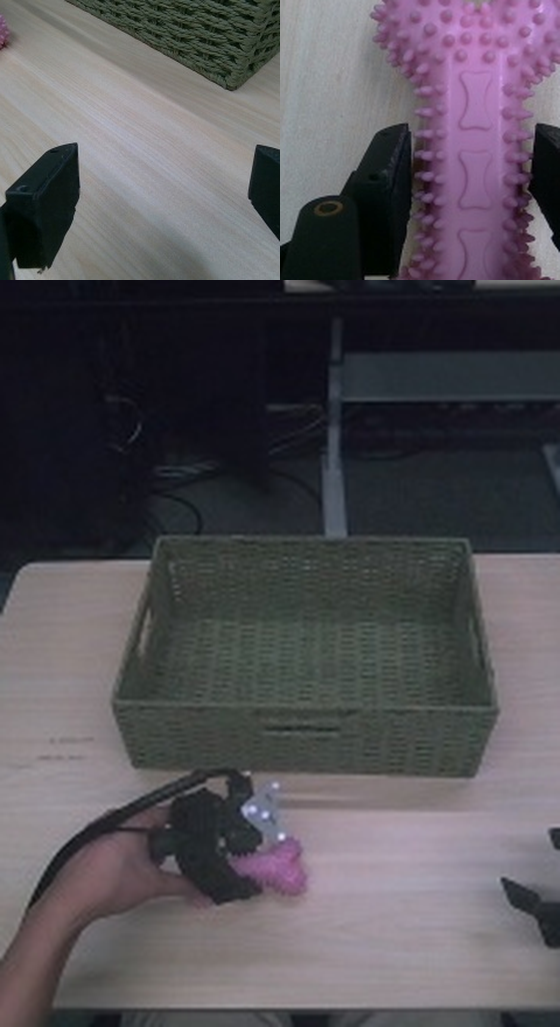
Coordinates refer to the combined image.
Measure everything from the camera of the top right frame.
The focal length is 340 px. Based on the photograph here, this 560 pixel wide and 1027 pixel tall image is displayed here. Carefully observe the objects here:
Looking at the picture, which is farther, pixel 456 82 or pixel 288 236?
pixel 288 236

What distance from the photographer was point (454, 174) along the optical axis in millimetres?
76

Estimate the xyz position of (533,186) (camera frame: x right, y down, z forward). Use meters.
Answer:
(0.031, 0.013, 0.090)

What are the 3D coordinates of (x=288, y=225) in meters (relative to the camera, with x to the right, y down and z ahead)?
(-0.046, 0.030, 0.122)

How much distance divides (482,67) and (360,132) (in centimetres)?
5.8

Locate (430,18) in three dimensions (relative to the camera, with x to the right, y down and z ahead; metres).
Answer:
(0.003, -0.028, 0.077)

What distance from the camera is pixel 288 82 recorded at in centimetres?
12.2

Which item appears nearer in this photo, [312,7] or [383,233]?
[383,233]

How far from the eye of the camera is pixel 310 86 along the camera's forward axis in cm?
12.1

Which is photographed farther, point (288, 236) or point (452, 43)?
point (288, 236)

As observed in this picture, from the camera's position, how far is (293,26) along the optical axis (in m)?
0.122

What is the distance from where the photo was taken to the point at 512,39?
0.075 meters

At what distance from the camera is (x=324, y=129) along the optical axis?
121mm

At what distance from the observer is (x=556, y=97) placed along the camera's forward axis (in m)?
0.114

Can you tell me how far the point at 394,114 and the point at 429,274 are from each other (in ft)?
0.191

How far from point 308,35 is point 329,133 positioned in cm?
3.6

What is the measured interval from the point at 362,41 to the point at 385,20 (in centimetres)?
4.1

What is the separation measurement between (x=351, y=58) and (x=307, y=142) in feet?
0.109

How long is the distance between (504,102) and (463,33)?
1.8 cm

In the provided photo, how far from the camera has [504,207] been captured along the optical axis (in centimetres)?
7.5

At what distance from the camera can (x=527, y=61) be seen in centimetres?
7.7
